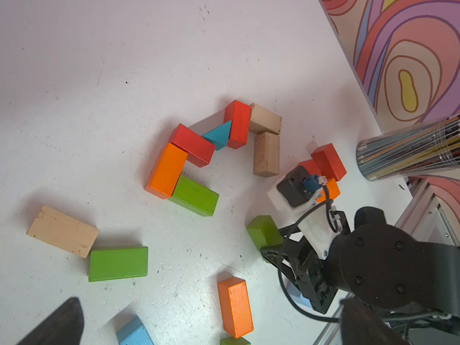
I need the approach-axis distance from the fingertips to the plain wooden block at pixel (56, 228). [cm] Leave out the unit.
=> 14.0
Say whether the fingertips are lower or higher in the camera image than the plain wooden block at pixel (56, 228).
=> Lower
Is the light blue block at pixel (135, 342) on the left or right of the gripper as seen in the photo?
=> left
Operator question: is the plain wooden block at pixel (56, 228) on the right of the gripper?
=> No
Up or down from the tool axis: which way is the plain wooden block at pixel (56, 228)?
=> down
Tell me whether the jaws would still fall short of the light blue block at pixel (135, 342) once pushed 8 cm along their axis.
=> Yes
